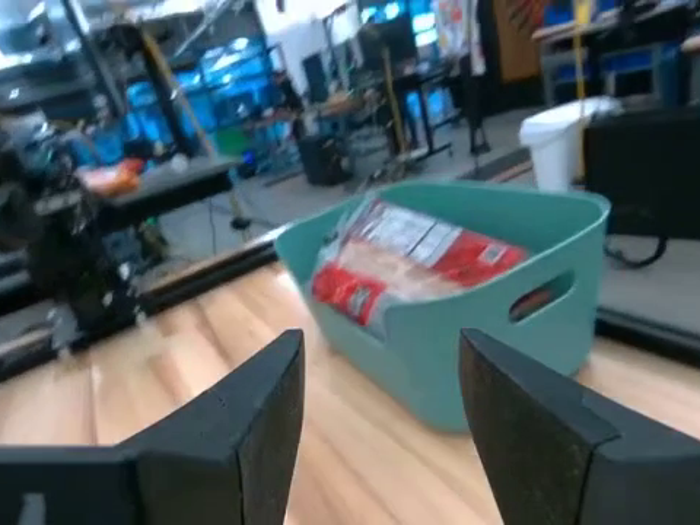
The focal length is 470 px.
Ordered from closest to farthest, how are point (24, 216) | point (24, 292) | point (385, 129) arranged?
point (24, 216)
point (24, 292)
point (385, 129)

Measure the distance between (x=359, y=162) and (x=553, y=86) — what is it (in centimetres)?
200.8

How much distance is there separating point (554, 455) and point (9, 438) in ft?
1.908

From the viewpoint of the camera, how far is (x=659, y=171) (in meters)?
2.017

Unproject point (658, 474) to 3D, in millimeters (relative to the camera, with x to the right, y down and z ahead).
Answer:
(32, 22, 50)

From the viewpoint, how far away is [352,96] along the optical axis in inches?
177.07

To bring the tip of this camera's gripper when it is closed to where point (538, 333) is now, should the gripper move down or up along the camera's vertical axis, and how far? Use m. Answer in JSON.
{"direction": "down", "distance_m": 0.026}

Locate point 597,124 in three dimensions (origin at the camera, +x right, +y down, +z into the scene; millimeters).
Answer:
(1093, -610, 2092)

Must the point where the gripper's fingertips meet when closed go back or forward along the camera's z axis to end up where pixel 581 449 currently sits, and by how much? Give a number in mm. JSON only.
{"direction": "back", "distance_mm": 48}

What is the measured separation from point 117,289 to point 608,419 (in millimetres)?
739

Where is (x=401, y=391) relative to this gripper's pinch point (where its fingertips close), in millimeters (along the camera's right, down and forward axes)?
(30, 77, 242)

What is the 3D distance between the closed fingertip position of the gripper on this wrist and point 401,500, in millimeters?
224

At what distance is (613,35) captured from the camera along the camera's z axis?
7.772 ft

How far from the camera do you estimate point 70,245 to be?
2.061ft

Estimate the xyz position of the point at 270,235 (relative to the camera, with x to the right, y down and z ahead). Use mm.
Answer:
(-148, -51, 881)

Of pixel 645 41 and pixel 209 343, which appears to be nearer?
pixel 209 343

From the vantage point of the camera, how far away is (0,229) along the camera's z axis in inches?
17.96

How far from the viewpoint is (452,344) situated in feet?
0.936

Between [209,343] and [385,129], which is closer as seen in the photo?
[209,343]

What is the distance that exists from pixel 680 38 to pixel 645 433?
291.1 cm

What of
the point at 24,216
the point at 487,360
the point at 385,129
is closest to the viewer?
the point at 487,360

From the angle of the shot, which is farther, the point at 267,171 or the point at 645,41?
the point at 267,171

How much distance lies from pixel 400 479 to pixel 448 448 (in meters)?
0.040

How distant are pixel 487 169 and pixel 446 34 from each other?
1.709 meters

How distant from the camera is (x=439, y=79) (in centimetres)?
460.2

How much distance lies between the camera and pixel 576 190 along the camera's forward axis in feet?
7.740

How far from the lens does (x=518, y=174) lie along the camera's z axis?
3518 millimetres
